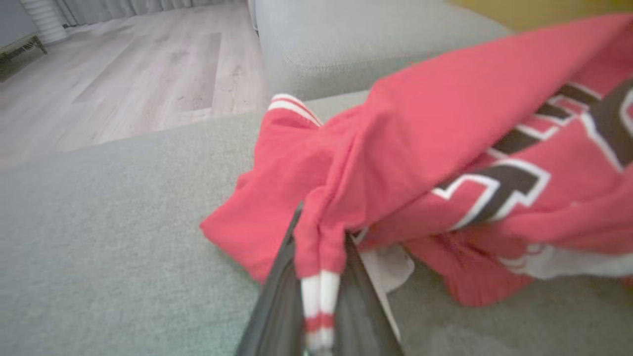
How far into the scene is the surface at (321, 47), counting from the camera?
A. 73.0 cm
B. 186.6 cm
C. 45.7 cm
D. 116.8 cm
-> C.
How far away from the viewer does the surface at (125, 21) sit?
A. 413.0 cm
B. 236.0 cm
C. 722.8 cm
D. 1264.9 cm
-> B.
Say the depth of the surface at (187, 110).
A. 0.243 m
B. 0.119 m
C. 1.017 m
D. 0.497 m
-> C.
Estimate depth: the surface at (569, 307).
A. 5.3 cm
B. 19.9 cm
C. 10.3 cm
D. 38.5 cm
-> C.
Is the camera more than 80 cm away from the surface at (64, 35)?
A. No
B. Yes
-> B.
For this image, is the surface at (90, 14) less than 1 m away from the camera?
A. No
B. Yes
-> A.
